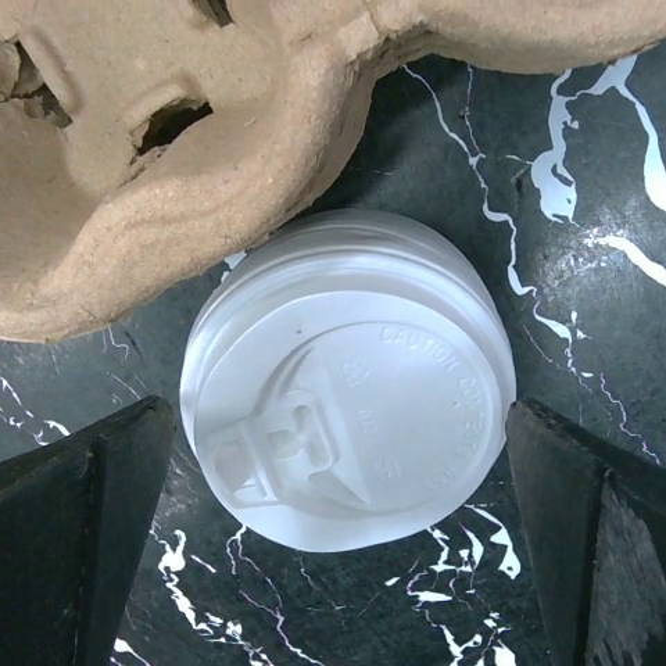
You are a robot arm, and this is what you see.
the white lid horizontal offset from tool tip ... 0.3 cm to the right
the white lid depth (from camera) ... 14.1 cm
